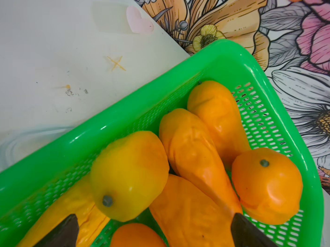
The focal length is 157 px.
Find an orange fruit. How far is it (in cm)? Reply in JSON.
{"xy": [192, 231], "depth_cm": 13.0}
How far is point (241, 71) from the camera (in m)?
0.215
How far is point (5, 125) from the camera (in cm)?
15.5
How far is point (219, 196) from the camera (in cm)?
17.1
